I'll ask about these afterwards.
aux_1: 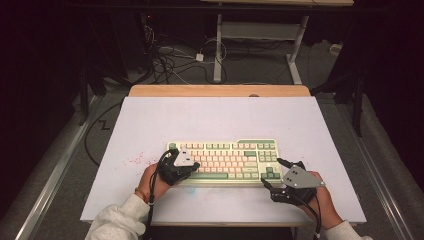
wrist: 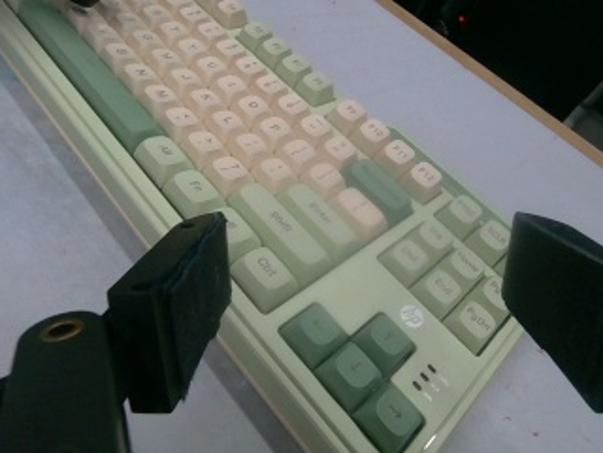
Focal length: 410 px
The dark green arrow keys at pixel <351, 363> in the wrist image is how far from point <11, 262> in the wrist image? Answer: 13.1 cm.
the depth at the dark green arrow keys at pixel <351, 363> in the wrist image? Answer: 13.8 cm.
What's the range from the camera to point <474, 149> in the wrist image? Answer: 31.9 cm.
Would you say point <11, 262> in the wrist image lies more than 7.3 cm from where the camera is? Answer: Yes.
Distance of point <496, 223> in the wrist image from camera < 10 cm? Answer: No.
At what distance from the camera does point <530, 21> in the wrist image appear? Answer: 149.1 cm.
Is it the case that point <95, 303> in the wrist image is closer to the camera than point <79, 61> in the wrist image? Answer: Yes.
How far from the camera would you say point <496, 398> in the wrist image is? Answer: 17.8 cm.
